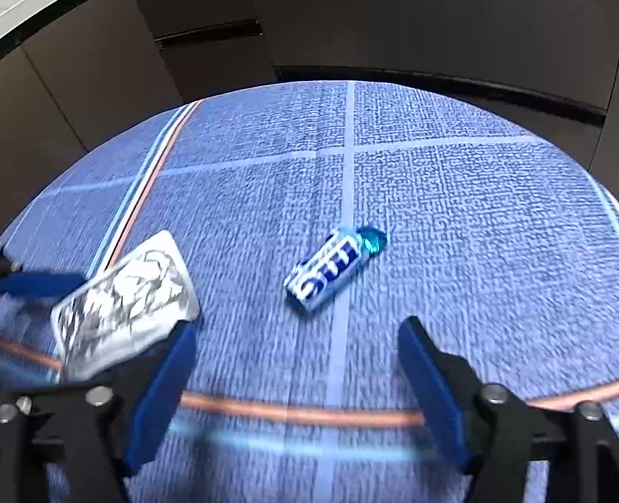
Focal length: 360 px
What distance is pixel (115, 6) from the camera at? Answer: I'd estimate 0.625 m.
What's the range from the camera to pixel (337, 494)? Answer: 0.108 m.
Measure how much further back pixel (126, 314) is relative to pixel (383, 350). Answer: Roughly 0.025 m farther from the camera.
